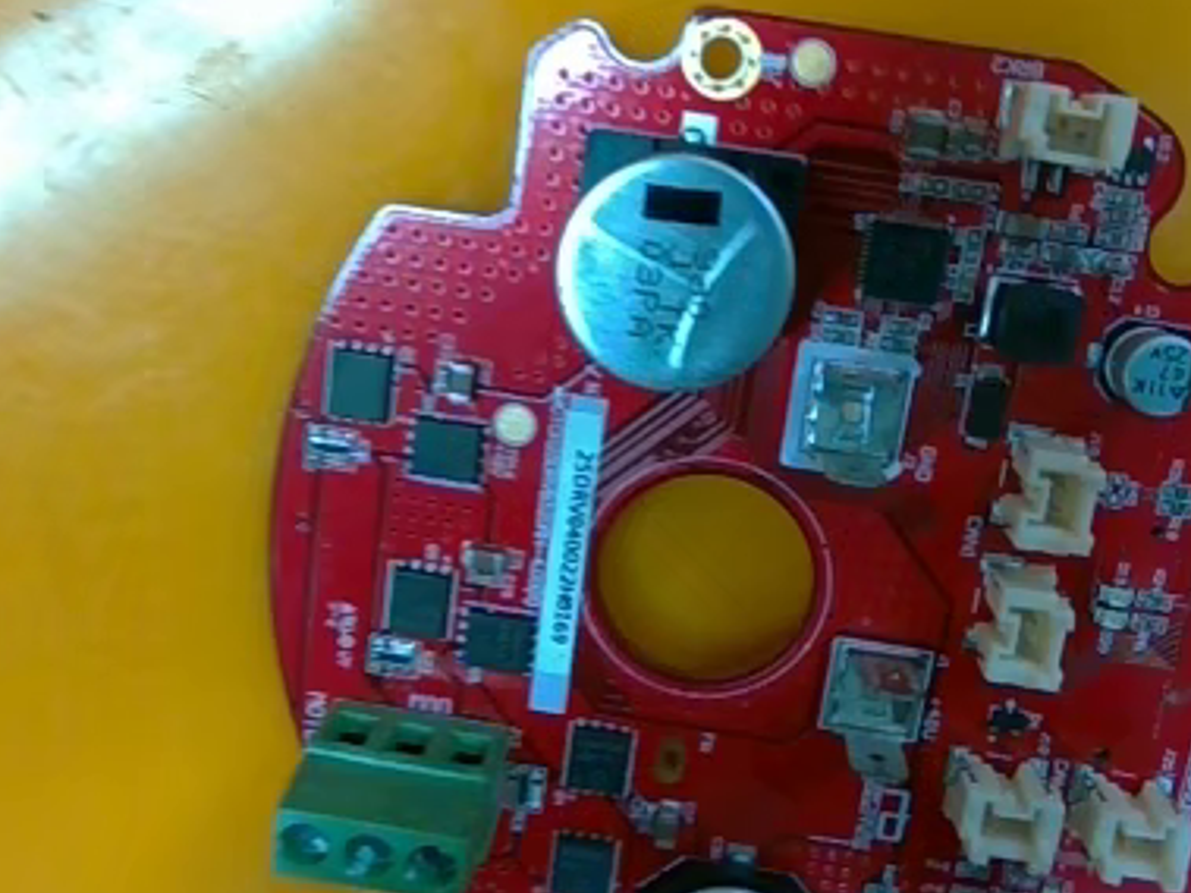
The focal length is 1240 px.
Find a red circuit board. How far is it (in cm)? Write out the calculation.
Location: (1183, 687)
Edge pixels: (800, 879), (842, 31)
Size in the image = √((842 − 800)² + (879 − 31)²) = 849 px
True size ≈ 7.2 cm
Distance = focal length × true size / size in the image = 1240 × 7.2 / 849 = 10.5 cm
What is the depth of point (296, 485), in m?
0.104
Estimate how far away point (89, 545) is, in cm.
10.6
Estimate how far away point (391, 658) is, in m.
0.106
